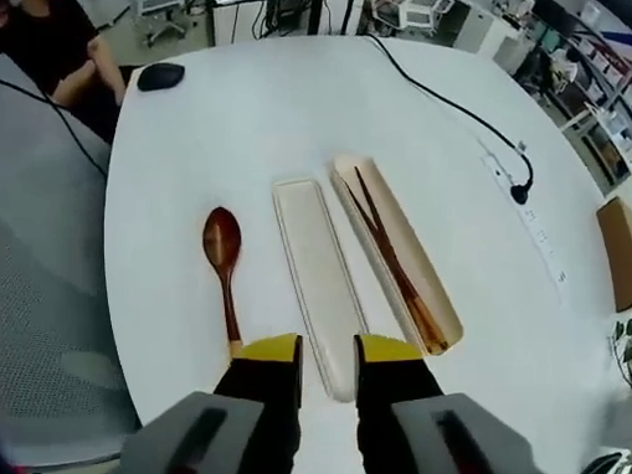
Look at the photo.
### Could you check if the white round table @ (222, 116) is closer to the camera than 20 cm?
no

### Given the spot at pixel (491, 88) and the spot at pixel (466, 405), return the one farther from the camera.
the spot at pixel (491, 88)

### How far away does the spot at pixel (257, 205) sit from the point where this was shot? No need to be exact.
roughly 28 cm

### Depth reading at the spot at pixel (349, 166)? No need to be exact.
roughly 30 cm

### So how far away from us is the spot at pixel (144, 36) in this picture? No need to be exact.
roughly 191 cm

